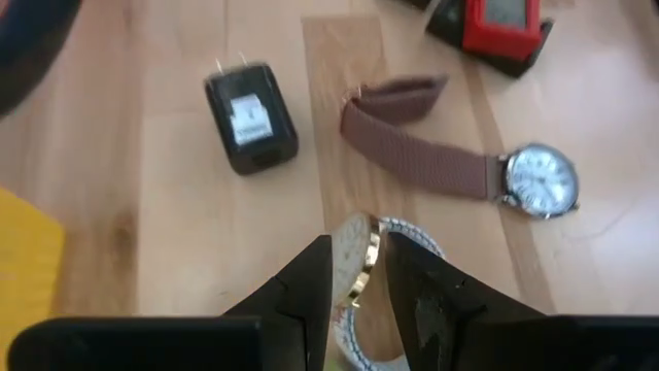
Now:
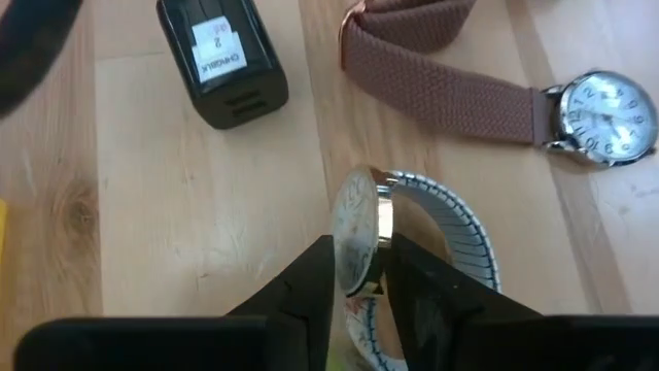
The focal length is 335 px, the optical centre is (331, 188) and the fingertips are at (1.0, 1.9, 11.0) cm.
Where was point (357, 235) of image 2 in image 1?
[348, 261]
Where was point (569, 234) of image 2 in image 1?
[515, 270]
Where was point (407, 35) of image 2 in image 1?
[391, 112]
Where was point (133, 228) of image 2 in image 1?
[166, 252]
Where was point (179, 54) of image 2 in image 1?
[220, 121]
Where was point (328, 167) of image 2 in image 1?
[327, 211]
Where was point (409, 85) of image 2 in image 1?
[391, 150]
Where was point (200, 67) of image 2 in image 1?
[236, 132]
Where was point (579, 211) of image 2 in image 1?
[522, 252]
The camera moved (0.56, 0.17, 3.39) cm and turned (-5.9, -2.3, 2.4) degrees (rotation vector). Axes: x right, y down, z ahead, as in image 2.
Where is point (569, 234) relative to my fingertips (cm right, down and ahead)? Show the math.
In image 1: (515, 270)
Lens distortion: small
Corrected for the turn = (515, 270) rotated by (5.9, 2.3, -2.4) degrees = (532, 228)
Parallax in x = 532 - 569 = -37 px
Pixels from centre = 532 - 331 = 201 px
Depth = (focal length * move right - pixels from centre * move ahead) / parallax = (335 * 0.56 - 201 * 3.39) / (-37) = (187.6 - 681.39) / (-37) = -493.79 / (-37) = 13.3 cm
Right of the camera ~ 9.6 cm
Down from the camera ~ 1.8 cm
Offset = (right, down, depth) - fingertips = (9.6, 1.8, 13.3) - (1.0, 1.9, 11.0) = (8.6, -0.1, 2.3) cm
Would the fingertips close on that exact spot? no
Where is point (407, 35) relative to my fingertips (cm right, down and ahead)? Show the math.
In image 1: (391, 112)
Lens distortion: small
Corrected for the turn = (391, 112) rotated by (5.9, 2.3, -2.4) degrees = (403, 71)
Parallax in y = 71 - 35 = 36 px
Pixels from centre = 71 - 188 = -117 px
Depth = (focal length * move down - pixels from centre * move ahead) / parallax = (335 * 0.17 - (-117) * 3.39) / 36 = (56.95 - (-396.63)) / 36 = 453.58 / 36 = 12.6 cm
Right of the camera = (x - centre x) * depth / focal length = (407 - 331) * 12.6 / 335 = 2.9 cm
Down from the camera = (y - centre y) * depth / focal length = (35 - 188) * 12.6 / 335 = -5.8 cm
Offset = (right, down, depth) - fingertips = (2.9, -5.8, 12.6) - (1.0, 1.9, 11.0) = (1.9, -7.7, 1.6) cm
Would the fingertips close on that exact spot? no
